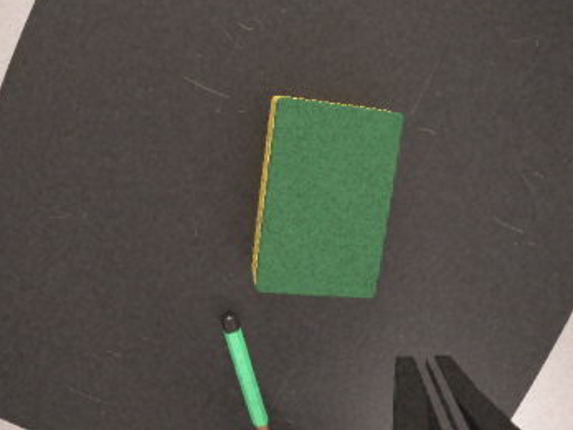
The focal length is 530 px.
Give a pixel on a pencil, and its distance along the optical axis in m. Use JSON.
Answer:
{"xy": [245, 372], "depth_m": 0.295}

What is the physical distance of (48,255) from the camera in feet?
0.90

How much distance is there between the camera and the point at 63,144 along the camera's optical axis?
261 mm

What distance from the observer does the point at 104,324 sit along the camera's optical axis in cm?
28.7

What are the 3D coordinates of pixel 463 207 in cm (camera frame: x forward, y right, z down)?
(29.8, 10.3, -0.4)

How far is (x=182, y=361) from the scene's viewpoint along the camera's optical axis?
0.980ft

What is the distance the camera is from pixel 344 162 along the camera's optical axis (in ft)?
0.82

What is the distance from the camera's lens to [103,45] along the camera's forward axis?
0.25 metres

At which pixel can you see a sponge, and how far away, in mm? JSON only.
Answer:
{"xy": [324, 197], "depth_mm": 254}

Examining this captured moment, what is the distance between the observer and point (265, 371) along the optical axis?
1.006ft

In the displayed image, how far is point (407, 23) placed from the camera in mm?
268
